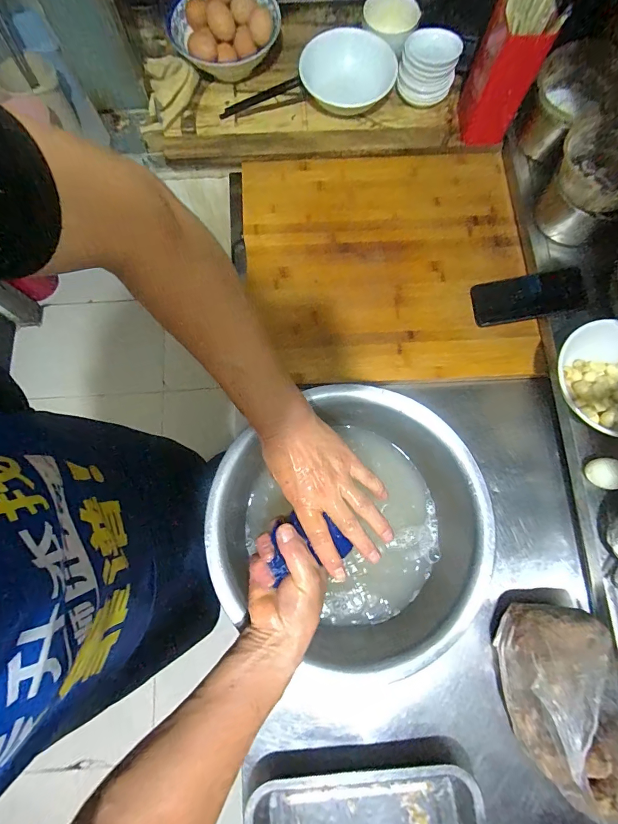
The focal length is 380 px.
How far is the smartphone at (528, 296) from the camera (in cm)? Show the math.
Edges: (472, 307), (584, 286)
Actual size parallel to the image plane ≈ 19.0 cm
Size in the image = sqrt((584 - 472)^2 + (307 - 286)^2) = 114 px
Distance = focal length * actual size / size in the image = 380 * 19.0 / 114 = 63.3 cm
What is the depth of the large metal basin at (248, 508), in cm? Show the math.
Edges: (353, 384), (353, 678)
Actual size parallel to the image plane ≈ 40.6 cm
Size in the image = 678 - 384 = 294 px
Distance = focal length * actual size / size in the image = 380 * 40.6 / 294 = 52.5 cm
